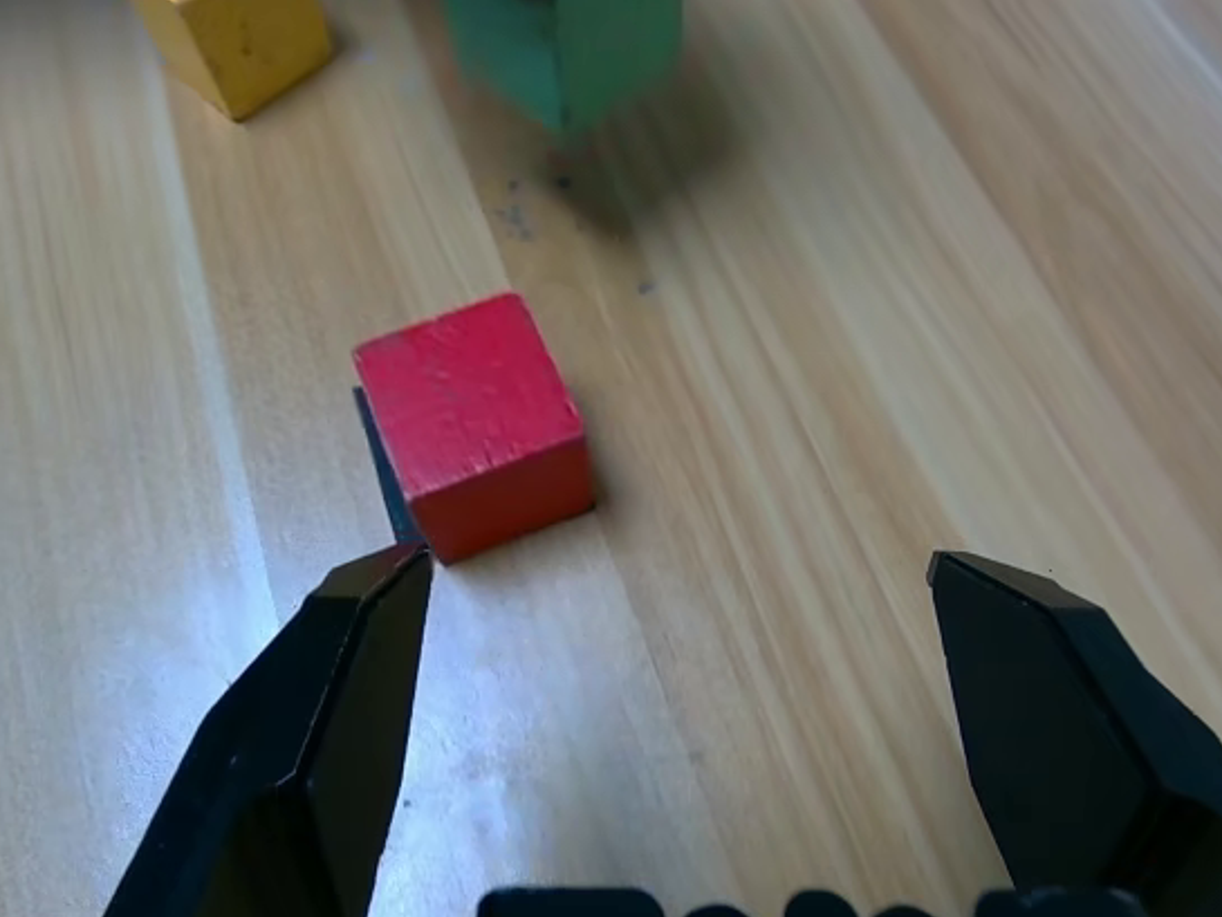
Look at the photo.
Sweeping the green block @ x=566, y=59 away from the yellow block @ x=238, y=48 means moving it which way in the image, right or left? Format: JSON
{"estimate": "right"}
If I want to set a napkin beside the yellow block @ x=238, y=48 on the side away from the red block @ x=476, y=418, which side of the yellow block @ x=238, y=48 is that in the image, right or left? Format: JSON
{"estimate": "left"}
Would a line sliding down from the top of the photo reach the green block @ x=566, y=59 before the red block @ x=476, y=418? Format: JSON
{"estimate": "yes"}
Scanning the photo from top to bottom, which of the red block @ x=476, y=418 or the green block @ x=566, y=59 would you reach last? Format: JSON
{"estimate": "the red block"}
